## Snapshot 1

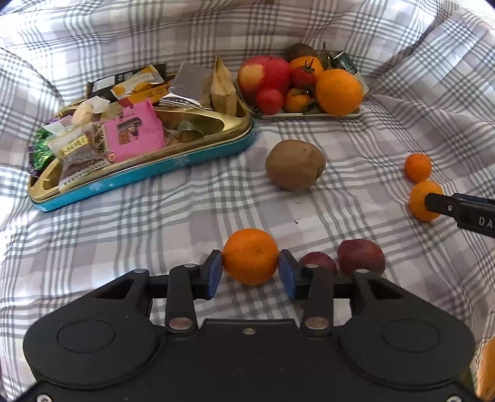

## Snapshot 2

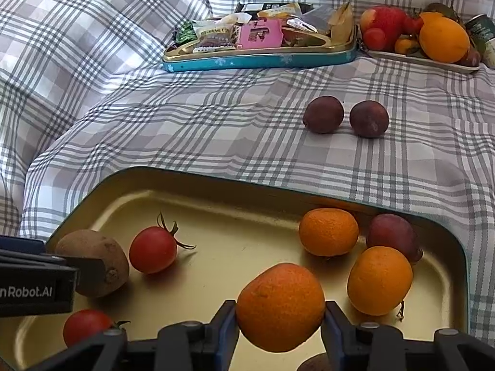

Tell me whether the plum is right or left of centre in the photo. Right
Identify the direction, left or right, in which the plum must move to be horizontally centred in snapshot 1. Left
